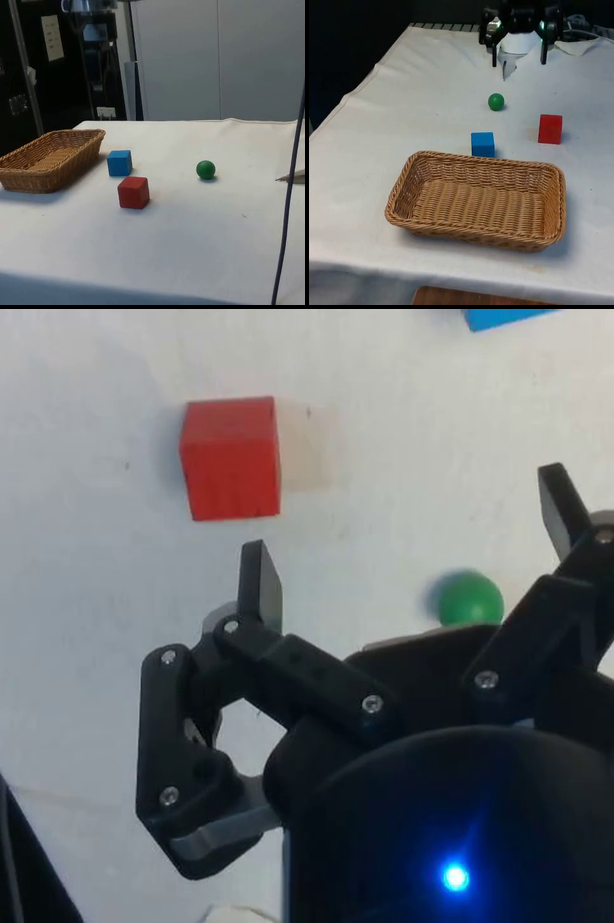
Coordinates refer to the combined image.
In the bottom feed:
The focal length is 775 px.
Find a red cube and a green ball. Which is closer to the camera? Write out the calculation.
Red cube: pixel (230, 455), depth ~ 40.6 cm
Green ball: pixel (466, 598), depth ~ 49.4 cm
Comparison: 40.6 < 49.4
Closer: red cube
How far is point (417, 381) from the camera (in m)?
0.43
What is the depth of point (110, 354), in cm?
42.3
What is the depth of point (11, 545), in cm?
50.3
